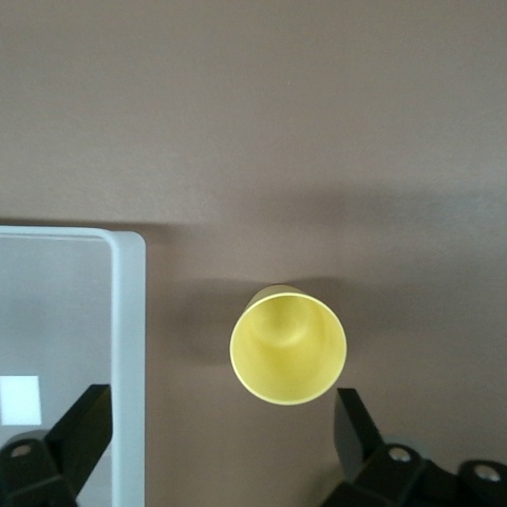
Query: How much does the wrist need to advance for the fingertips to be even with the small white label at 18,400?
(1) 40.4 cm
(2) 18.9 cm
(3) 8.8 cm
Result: 2
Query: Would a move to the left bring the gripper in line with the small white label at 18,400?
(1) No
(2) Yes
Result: 2
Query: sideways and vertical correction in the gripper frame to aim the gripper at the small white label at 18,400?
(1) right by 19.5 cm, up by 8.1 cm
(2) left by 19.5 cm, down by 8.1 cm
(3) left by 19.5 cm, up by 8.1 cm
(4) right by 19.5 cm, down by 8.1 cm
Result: 2
